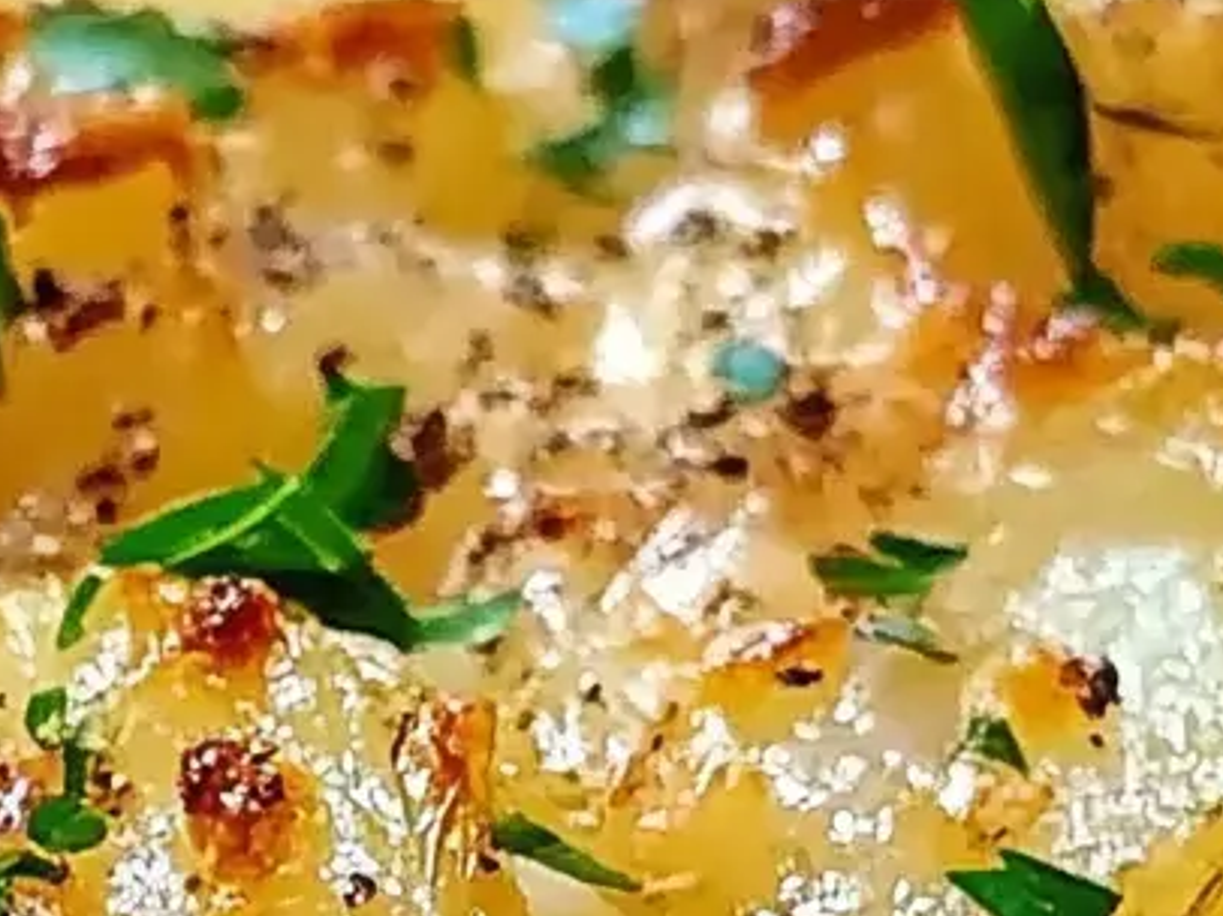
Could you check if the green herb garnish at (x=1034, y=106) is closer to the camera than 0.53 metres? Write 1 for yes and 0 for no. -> 1
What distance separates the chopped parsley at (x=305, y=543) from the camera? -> Close to 25.0 centimetres.
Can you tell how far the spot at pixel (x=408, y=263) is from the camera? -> Its depth is about 27.2 centimetres.
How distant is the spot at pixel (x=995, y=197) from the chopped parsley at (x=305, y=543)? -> They're about 4.4 centimetres apart.
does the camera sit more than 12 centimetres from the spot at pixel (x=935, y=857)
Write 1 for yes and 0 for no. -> 1
